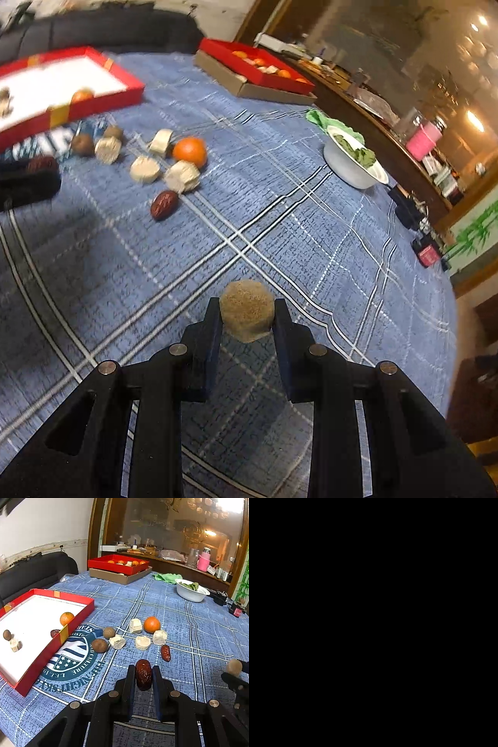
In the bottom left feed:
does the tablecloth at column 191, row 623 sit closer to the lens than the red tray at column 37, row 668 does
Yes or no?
no

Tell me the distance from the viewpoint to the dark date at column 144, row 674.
10.5 cm

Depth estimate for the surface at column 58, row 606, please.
31.5 cm

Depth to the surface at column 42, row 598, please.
35.3 cm

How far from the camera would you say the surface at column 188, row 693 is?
14.6 cm

